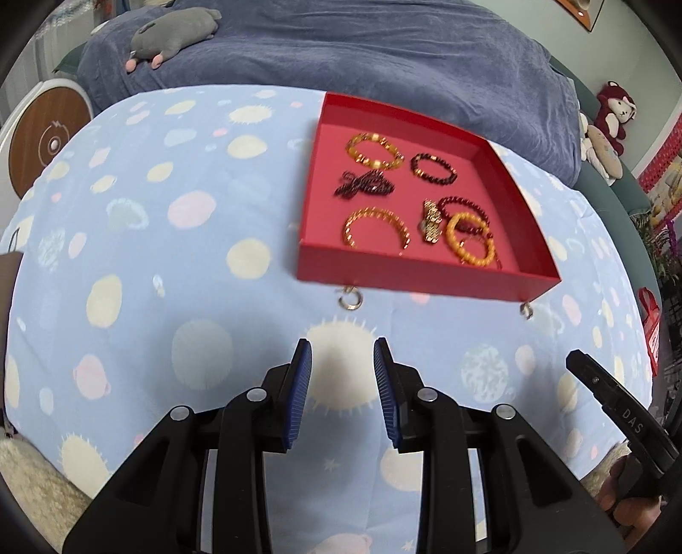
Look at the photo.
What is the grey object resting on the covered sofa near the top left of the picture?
A grey plush toy
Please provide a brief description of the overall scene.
A red tray holding bracelets and other jewellery rests on a table covered with a light blue, spotted cloth. Two small metallic hoops lie on the cloth just outside the tray, and a black gripper extends from the bottom of the view. Behind the table is a sofa draped with a blue-grey cover, with plush toys on it.
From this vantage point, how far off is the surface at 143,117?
27.5 cm.
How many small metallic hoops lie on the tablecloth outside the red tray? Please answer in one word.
Two
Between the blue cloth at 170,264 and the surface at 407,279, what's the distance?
18.3 cm.
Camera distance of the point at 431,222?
24.0 cm.
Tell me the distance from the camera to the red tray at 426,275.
18.0 cm.
